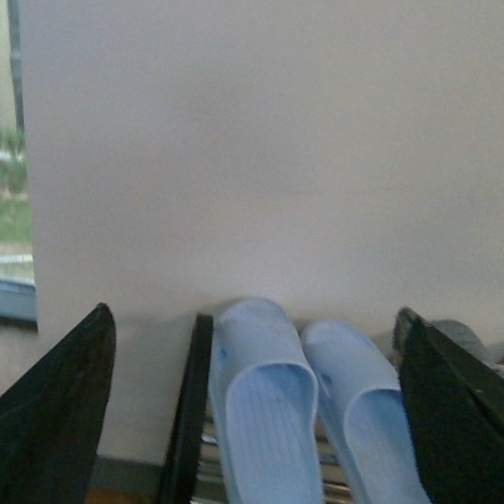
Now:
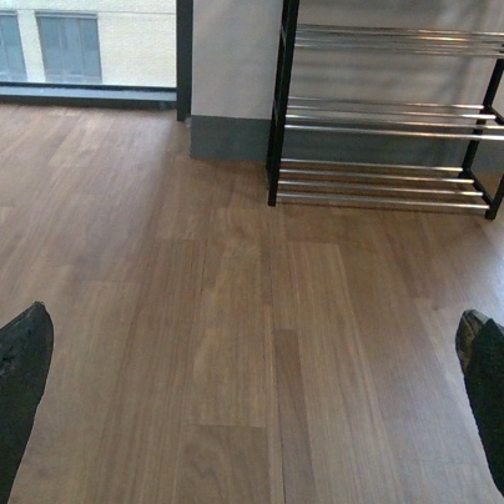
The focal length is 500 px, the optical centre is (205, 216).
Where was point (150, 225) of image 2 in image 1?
hidden
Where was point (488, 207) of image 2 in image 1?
hidden
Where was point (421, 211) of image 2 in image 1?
hidden
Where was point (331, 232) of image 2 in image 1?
hidden
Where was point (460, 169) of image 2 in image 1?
hidden
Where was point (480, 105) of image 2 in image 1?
hidden
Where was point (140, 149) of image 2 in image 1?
hidden
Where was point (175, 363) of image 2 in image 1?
hidden
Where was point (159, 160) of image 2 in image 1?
hidden
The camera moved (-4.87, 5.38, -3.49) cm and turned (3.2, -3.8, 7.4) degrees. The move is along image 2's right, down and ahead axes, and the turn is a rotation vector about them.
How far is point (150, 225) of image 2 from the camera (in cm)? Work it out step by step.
Match in image 1: hidden, so can't triangulate
Depth by eye ≈ 103.8 cm
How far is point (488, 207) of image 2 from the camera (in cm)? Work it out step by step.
Match in image 1: hidden, so can't triangulate
Depth by eye ≈ 109.4 cm
